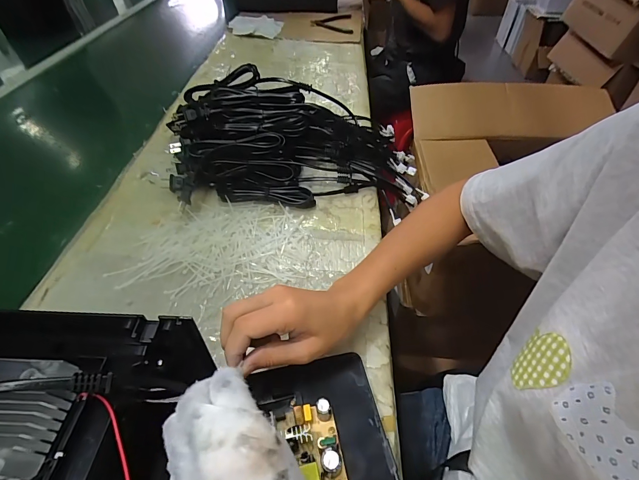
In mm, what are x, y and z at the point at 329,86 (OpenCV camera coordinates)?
(23, -363, 798)

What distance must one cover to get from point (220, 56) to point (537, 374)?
93.9 cm

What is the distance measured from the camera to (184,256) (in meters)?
0.436

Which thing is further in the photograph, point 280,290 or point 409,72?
point 409,72

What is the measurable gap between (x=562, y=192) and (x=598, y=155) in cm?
3.9

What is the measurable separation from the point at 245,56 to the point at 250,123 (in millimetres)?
516

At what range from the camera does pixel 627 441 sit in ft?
0.627

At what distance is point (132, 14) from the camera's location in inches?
51.98

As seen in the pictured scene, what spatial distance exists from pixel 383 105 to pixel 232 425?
1192 mm

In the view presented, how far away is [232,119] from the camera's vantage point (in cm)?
53.2

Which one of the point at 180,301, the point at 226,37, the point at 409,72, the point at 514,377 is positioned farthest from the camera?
the point at 409,72

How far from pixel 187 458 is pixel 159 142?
56.3 centimetres

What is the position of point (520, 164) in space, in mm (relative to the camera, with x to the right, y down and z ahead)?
(208, -78, 349)

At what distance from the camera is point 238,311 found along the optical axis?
0.278 m

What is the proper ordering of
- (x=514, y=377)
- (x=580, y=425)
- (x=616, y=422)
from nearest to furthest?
(x=616, y=422) < (x=580, y=425) < (x=514, y=377)

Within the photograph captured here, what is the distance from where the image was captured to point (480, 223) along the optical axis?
0.380m

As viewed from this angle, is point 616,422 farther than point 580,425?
No

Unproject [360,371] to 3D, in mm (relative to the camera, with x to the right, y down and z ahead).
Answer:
(40, 130, 333)

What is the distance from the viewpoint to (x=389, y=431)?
308 millimetres

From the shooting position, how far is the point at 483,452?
0.975 feet

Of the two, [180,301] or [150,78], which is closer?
[180,301]

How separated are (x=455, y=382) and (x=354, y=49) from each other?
2.956 feet

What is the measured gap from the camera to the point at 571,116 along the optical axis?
84.5cm
